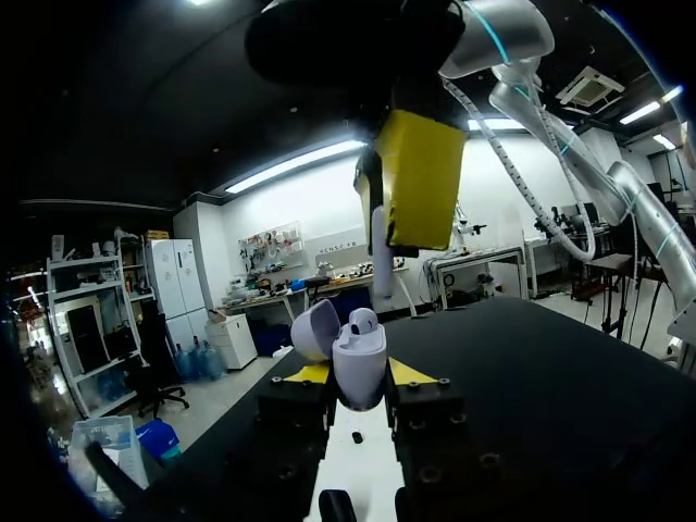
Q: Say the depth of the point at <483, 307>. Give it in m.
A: 0.588
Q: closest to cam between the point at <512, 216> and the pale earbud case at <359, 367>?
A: pale earbud case at <359, 367>
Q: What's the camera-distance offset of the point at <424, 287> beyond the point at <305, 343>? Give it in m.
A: 2.903
